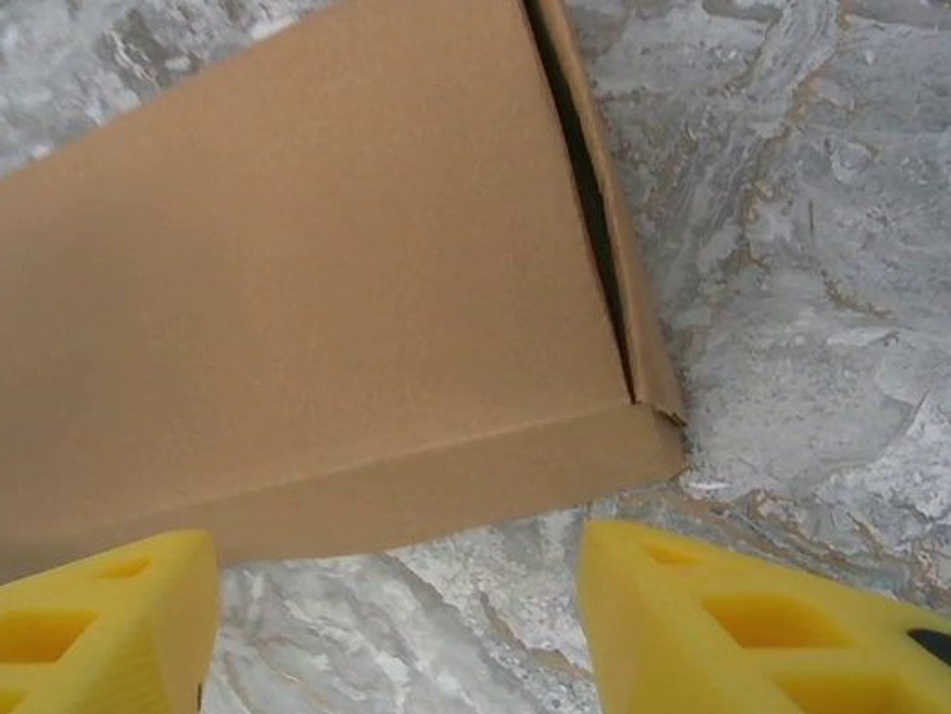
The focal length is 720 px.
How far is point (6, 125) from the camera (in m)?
0.419
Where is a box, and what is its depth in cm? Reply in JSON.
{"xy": [320, 307], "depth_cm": 21.2}
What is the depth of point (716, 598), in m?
0.070
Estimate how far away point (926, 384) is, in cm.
18.6
